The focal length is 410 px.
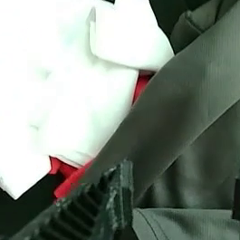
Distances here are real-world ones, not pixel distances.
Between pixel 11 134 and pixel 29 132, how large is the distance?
14 millimetres

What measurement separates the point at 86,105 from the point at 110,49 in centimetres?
4.9

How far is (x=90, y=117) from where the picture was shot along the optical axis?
33.7cm

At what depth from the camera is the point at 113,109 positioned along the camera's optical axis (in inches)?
13.05

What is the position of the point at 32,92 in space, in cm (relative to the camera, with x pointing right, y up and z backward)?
(-7.2, 2.3, -35.2)

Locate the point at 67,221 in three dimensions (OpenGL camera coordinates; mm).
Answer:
(-13, -25, -105)

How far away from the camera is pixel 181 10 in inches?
15.36

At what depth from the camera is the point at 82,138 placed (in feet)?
1.098

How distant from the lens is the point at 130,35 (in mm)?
333

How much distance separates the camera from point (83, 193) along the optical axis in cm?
11.5

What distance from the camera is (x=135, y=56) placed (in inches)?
12.90

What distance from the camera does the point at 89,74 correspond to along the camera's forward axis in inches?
13.59

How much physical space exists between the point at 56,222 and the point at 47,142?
0.241 m

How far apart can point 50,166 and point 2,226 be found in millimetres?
76
